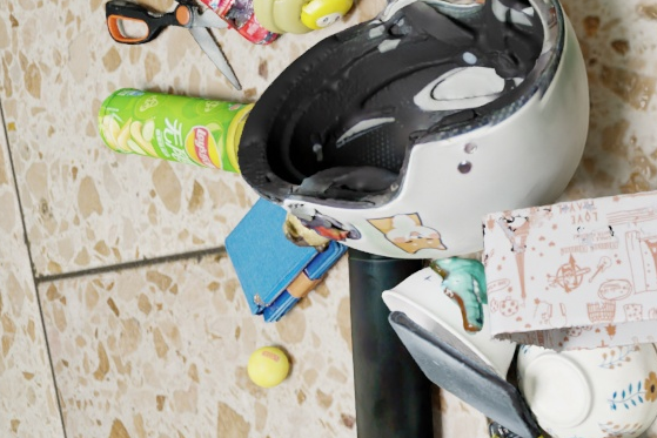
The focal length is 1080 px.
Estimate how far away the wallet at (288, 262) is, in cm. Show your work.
Opposite edges: (333, 242), (264, 321)
True size across the line of sight ~ 10.0 cm
Size in the image = sqrt((333 - 264)**2 + (321 - 242)**2) = 105 px
Depth = focal length * true size / size in the image = 1080 * 10.0 / 105 = 102.9 cm
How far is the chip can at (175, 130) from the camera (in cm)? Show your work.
Opposite edges: (98, 112), (241, 138)
True size across the line of sight ~ 14.5 cm
Size in the image = sqrt((241 - 98)**2 + (138 - 112)**2) = 145 px
Depth = focal length * true size / size in the image = 1080 * 14.5 / 145 = 108.0 cm
